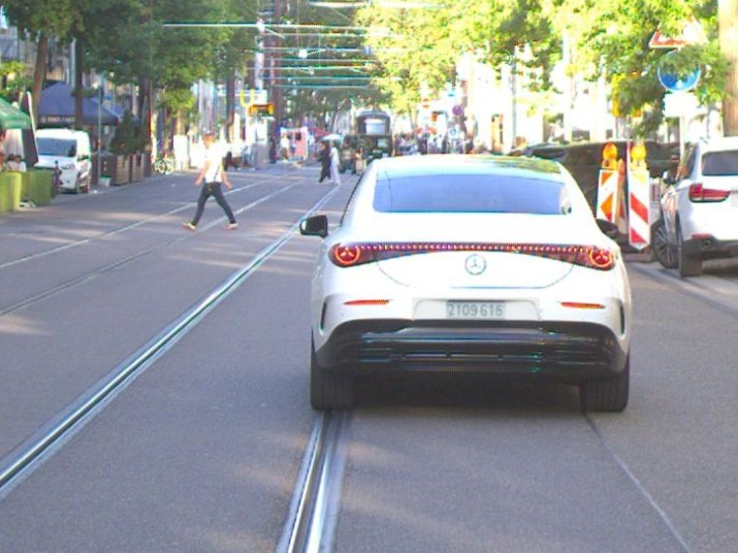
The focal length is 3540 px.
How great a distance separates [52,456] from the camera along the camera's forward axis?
17051 millimetres

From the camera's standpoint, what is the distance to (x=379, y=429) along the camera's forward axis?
18467 millimetres

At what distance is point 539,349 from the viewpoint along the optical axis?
1901 cm

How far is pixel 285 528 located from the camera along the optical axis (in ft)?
45.8

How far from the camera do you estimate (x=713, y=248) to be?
44070mm

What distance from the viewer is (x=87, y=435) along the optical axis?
61.7 ft

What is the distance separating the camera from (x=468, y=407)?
2008 centimetres

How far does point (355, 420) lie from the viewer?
1953 centimetres

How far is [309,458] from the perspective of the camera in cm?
1712
